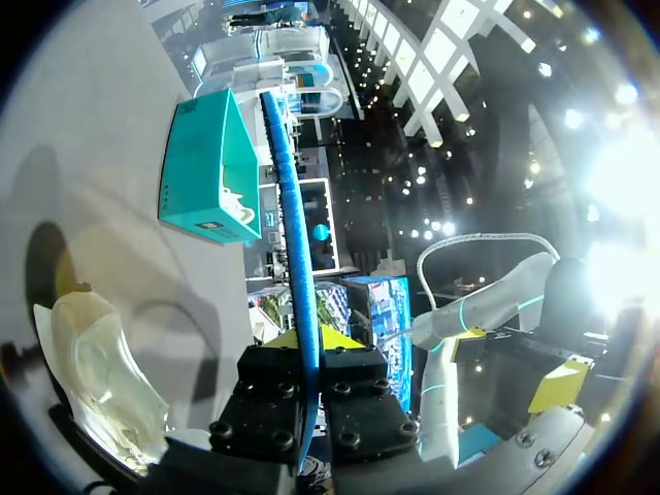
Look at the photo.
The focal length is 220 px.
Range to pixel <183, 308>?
38.4 centimeters
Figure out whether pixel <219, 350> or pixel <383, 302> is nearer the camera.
pixel <219, 350>
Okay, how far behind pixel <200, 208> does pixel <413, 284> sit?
536.1 centimeters
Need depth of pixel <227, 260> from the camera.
72.1 centimeters
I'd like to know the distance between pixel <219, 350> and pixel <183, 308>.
21.1 centimeters
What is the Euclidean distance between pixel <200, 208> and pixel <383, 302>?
242.4 centimeters
